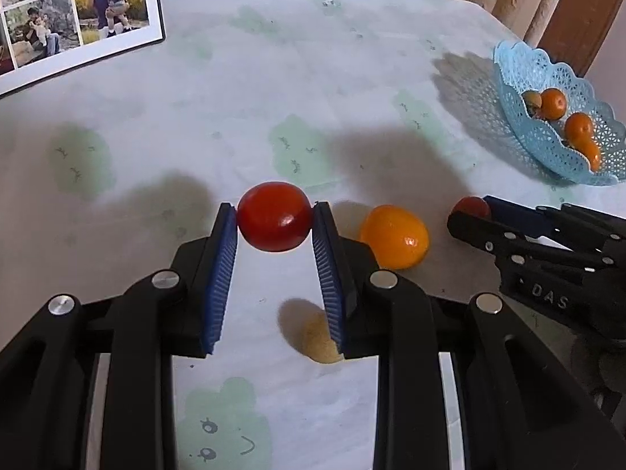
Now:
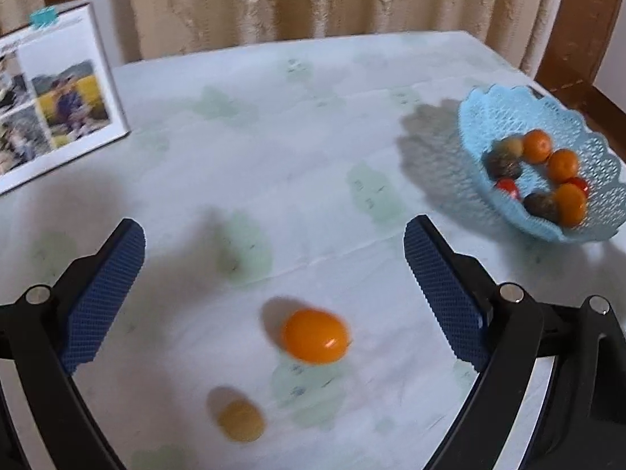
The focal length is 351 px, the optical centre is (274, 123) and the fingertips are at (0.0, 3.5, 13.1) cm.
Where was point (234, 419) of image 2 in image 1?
[311, 339]
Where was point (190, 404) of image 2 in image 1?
[258, 323]
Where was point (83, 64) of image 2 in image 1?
out of view
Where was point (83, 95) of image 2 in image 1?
out of view
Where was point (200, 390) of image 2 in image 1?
[269, 305]
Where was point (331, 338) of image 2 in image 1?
[411, 238]
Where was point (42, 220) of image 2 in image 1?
[61, 119]
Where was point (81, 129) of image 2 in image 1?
[114, 27]
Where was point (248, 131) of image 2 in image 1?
[292, 49]
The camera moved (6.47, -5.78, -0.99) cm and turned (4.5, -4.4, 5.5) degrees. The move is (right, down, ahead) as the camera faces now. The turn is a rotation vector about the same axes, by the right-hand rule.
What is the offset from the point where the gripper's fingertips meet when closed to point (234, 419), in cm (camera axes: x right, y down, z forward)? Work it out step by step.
Match in image 1: (311, 339)
Lens distortion: too large to triangulate
Estimated depth ≈ 13.9 cm
Right of the camera ≈ -2.1 cm
Down from the camera ≈ 16.0 cm
Offset = (right, down, depth) - fingertips = (-2.1, 16.0, 13.9) - (0.0, 3.5, 13.1) = (-2.1, 12.5, 0.8) cm
Between the fingers? no
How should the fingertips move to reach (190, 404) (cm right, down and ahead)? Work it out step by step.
Match in image 1: (258, 323)
Lens distortion: too large to triangulate
Estimated depth ≈ 15.7 cm
Right of the camera ≈ -5.1 cm
Down from the camera ≈ 16.9 cm
Offset = (right, down, depth) - fingertips = (-5.1, 16.9, 15.7) - (0.0, 3.5, 13.1) = (-5.1, 13.4, 2.6) cm
Between the fingers? no
